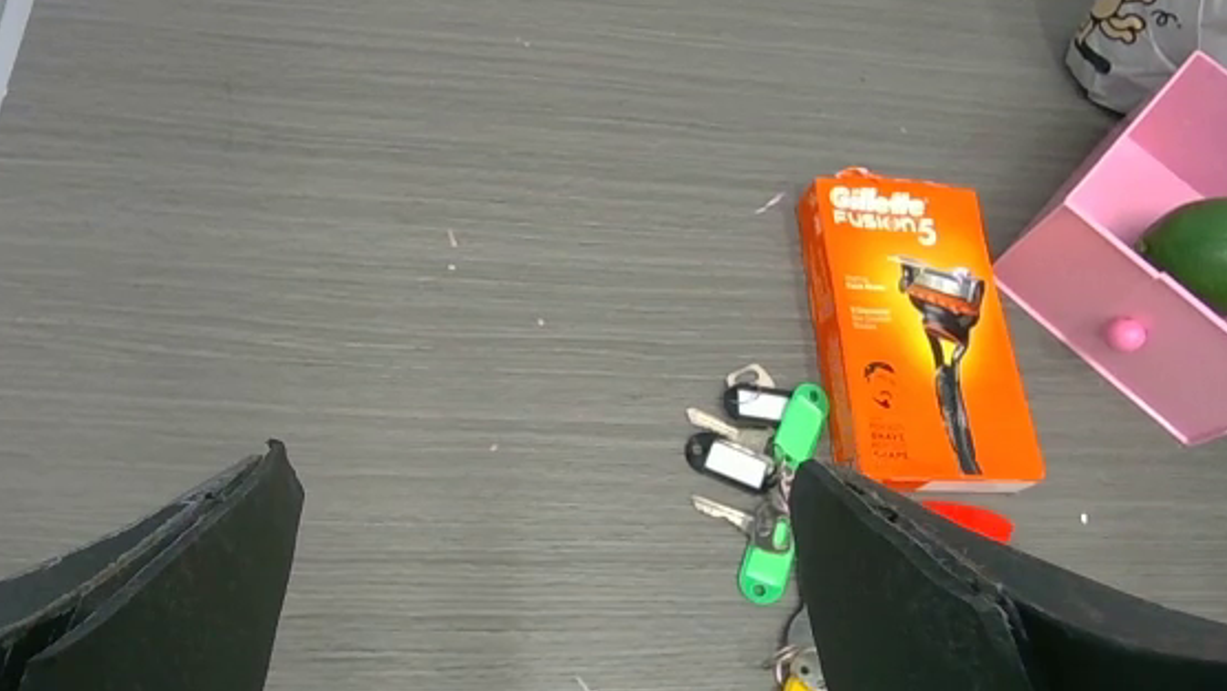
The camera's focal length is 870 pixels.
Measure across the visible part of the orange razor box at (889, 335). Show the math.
Real size ≈ 10.4 cm
Edge pixels: (818, 346), (1002, 318)
Size in the image = √((1002 - 818)² + (346 - 318)²) = 186 px
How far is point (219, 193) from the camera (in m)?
0.45
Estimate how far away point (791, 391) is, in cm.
45.1
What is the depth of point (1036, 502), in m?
0.45
